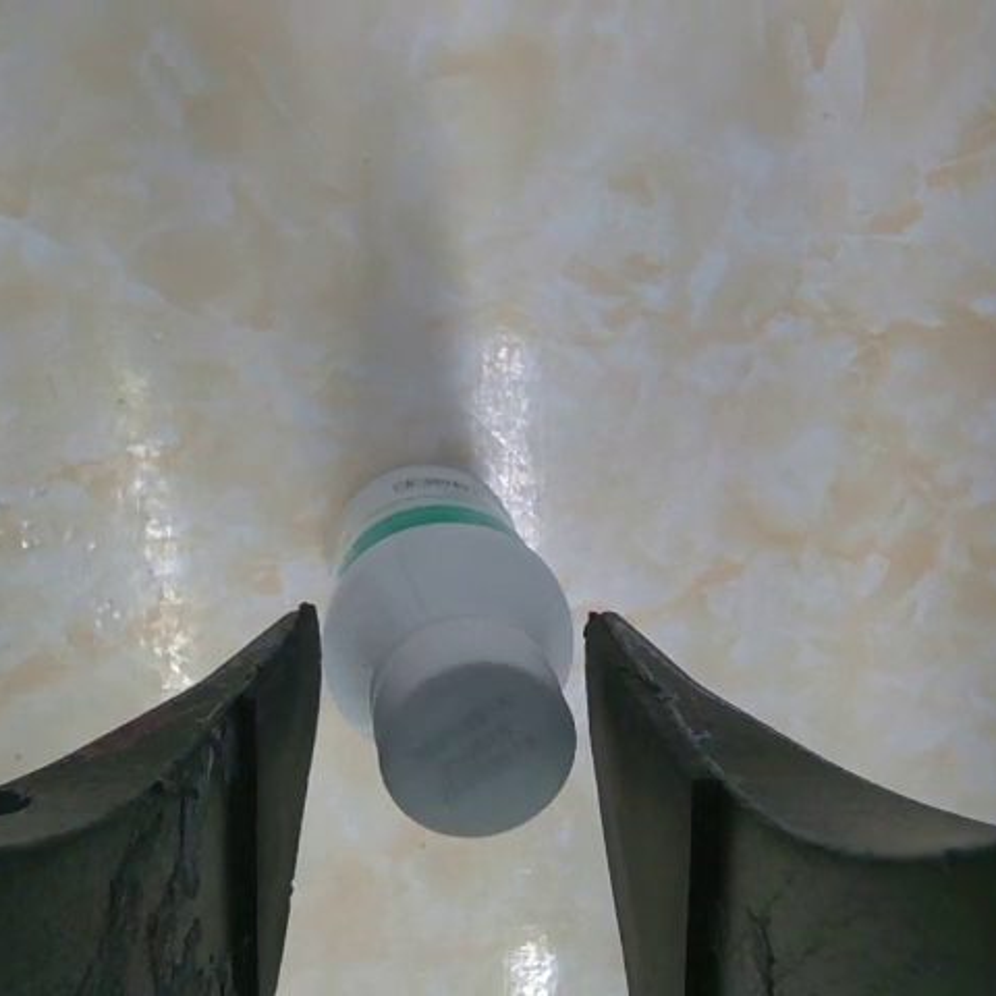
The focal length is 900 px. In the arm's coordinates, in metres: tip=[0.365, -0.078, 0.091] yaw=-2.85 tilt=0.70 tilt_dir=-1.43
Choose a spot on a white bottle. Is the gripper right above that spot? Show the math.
White bottle: pixel (447, 627)
Spot straight below the gripper: (452, 627)
Offset right in the image ≈ -0.003 m
Offset up in the image ≈ 0.006 m
Image right, in the arm's axes = (cos(yaw), sin(yaw)) = (cos(-2.85), sin(-2.85)) = (-0.958, -0.287)
Image up, in the arm's axes = (-sin(yaw), cos(yaw)) = (0.287, -0.958)
Move = offset right × image right + offset up × image up = -0.003 × (-0.958, -0.287) + 0.006 × (0.287, -0.958) = (0.005, -0.005) m
Target = tip + move = (0.365, -0.078) + (0.005, -0.005) = (0.370, -0.083) m
Distance to move = √(0.005² + (-0.005)²) = 0.007 m
Lined up (within 0.02 m)? 0.007 < 0.02, so yes
